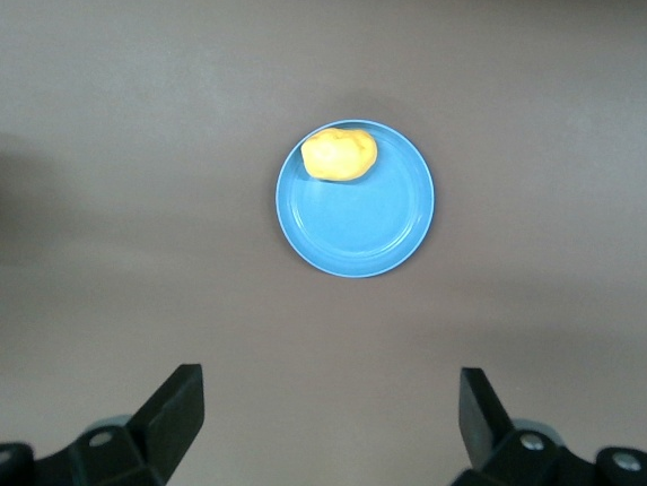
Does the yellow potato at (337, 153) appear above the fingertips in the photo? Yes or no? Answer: Yes.
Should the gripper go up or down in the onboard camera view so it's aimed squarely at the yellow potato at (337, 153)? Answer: Going by the hand-eye camera, the hand must shift toward the yellow potato at (337, 153) up.
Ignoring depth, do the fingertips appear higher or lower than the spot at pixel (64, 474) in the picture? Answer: In the picture, the fingertips appear higher than the spot at pixel (64, 474).
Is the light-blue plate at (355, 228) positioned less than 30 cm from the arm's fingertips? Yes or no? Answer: No.
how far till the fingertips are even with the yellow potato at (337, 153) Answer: Looking down the gripper's axis, the fingertips are behind the yellow potato at (337, 153) by 36.0 cm.
